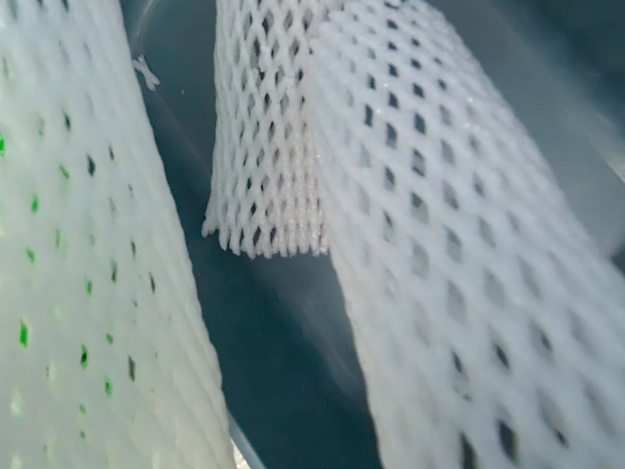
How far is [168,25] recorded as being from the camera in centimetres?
20.9

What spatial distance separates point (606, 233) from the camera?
0.633 feet

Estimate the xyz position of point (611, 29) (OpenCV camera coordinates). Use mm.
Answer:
(82, -55, 149)

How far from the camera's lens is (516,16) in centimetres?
18.0

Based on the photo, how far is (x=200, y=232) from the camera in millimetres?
203

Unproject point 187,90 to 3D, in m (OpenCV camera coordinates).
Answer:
(-0.059, -0.063, 0.214)

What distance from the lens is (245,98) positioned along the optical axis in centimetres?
17.2

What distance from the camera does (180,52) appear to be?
0.211 meters

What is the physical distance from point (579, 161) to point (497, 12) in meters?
0.056

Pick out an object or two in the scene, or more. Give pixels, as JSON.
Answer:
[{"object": "flat net", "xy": [301, 28]}, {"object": "blurred net", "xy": [18, 250]}, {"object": "leaning net", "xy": [502, 310]}]

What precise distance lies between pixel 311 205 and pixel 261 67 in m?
0.051

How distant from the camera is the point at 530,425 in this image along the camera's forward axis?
7.5 centimetres

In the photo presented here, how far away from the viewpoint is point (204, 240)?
0.668ft
